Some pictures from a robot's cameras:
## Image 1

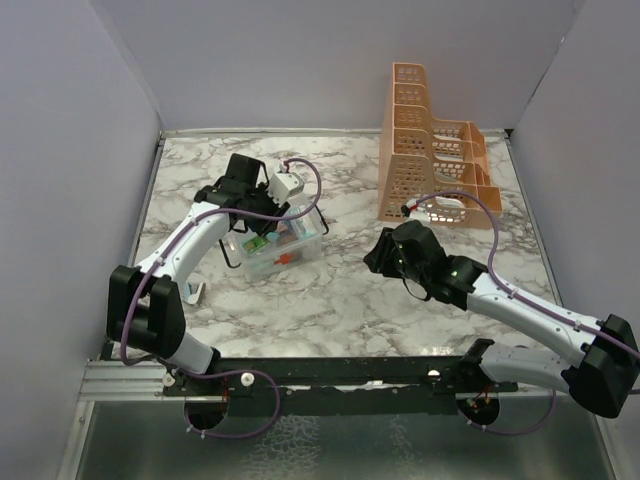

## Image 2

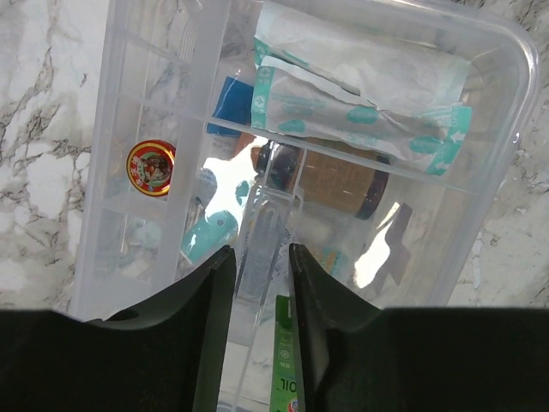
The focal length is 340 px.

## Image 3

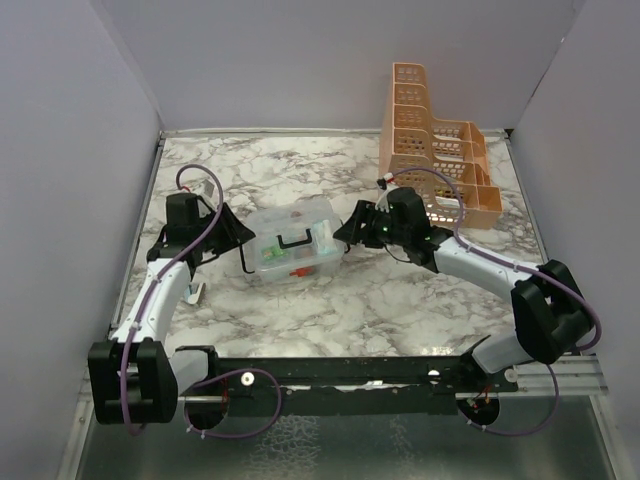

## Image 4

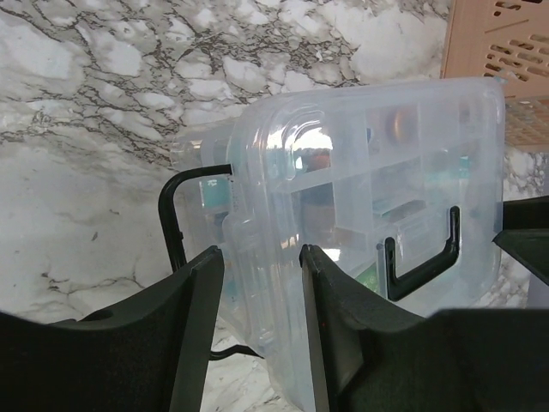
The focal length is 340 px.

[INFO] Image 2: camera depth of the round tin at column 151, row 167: 15.0cm.
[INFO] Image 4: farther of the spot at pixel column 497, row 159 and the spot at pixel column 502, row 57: The spot at pixel column 502, row 57.
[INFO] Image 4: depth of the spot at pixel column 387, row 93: 16.8cm.
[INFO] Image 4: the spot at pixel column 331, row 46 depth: 31.5cm.
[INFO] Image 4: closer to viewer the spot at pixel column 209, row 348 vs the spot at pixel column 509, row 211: The spot at pixel column 209, row 348.
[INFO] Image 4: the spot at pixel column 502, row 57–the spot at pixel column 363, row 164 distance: 32.6cm.
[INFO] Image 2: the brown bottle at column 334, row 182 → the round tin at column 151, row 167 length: 12.9cm.
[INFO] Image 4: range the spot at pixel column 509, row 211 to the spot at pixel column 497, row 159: 8.0cm.
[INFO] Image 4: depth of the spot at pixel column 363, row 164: 16.4cm.
